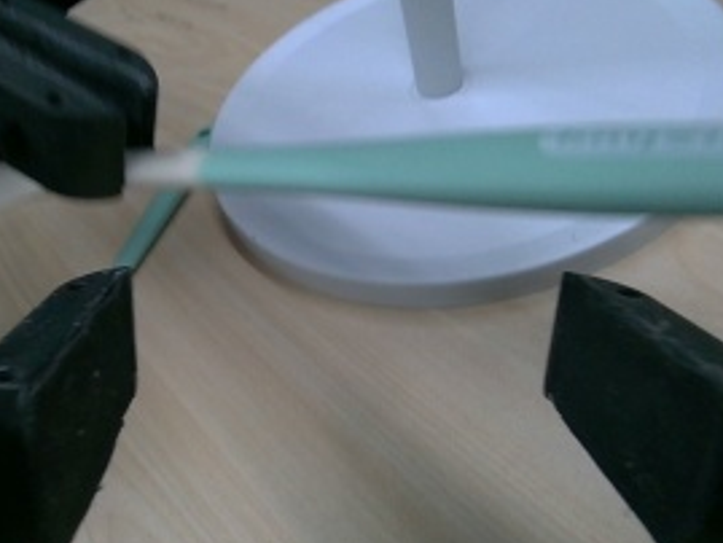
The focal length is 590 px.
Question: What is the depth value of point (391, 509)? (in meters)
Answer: 0.159 m

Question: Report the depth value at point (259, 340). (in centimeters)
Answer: 20.2 cm

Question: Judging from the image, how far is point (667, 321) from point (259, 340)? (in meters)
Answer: 0.143 m

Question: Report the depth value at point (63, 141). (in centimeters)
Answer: 10.0 cm

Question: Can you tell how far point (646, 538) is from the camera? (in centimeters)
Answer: 14.4 cm

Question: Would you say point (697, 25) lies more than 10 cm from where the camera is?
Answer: yes

